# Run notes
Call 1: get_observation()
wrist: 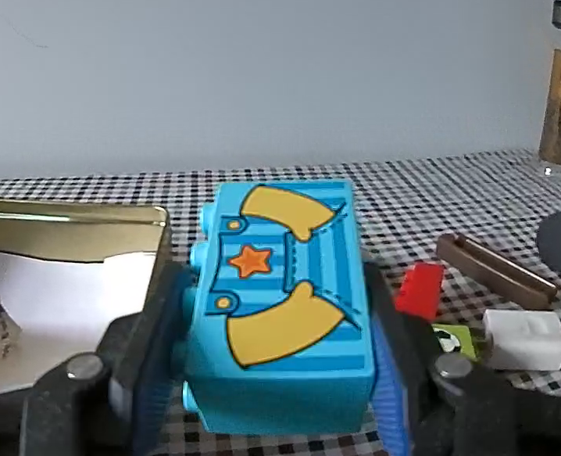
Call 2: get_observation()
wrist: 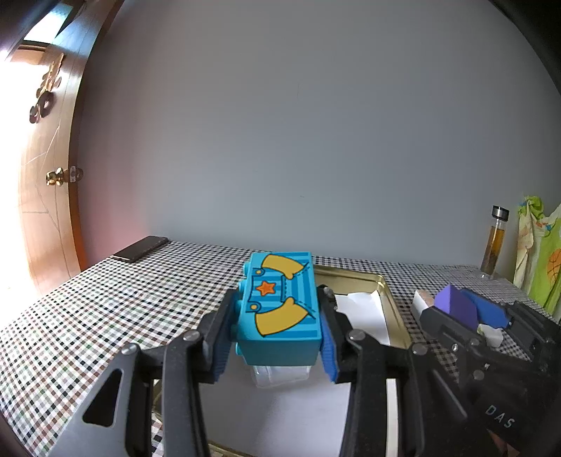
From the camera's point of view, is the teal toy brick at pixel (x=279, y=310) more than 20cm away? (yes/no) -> no
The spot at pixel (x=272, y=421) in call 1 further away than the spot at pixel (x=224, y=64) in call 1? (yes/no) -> no
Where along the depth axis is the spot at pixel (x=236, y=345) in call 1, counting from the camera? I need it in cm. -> around 10cm
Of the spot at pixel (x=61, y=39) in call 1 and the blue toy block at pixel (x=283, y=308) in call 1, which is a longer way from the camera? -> the spot at pixel (x=61, y=39) in call 1
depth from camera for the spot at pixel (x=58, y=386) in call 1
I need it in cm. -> around 7cm
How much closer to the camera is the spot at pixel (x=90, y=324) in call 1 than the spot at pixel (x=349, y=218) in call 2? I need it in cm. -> 24cm
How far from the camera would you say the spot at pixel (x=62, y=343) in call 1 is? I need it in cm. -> around 24cm
